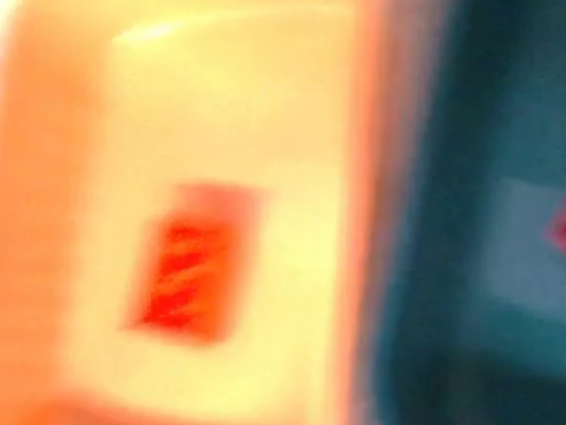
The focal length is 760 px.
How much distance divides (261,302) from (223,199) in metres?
0.049

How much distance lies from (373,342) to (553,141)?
109mm

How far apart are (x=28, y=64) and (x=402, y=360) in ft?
0.656

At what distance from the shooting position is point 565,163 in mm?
269

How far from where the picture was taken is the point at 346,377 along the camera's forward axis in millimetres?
217

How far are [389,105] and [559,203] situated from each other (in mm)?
72

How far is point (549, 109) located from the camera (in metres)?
0.275

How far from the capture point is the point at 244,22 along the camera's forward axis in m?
0.337

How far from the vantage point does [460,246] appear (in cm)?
26.3

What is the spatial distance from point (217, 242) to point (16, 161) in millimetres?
94

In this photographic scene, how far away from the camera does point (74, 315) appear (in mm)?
334

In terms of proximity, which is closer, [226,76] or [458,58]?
[458,58]

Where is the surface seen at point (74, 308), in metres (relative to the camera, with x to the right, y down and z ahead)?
(-0.094, 0.043, 0.335)

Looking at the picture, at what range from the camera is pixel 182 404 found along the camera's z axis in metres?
0.304

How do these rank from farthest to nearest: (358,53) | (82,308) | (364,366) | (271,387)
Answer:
(82,308), (271,387), (358,53), (364,366)

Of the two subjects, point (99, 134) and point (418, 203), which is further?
point (99, 134)

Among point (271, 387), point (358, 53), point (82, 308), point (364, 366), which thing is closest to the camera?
point (364, 366)

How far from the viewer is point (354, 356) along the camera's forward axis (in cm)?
21.9

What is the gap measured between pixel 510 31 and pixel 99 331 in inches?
8.14

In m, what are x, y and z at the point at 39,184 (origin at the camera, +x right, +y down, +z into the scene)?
(-0.105, -0.012, 0.323)

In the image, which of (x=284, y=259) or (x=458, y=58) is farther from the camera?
(x=284, y=259)

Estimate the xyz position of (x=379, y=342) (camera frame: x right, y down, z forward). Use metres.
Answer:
(0.027, 0.037, 0.213)

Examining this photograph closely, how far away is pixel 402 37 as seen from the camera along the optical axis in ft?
1.020
